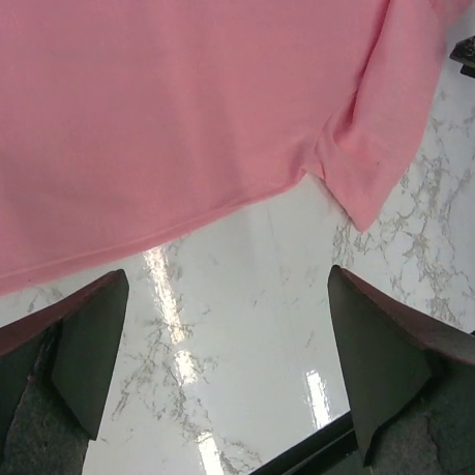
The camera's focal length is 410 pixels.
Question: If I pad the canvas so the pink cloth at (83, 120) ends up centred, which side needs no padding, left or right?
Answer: Right.

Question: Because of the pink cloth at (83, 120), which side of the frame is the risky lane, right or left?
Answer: Left.

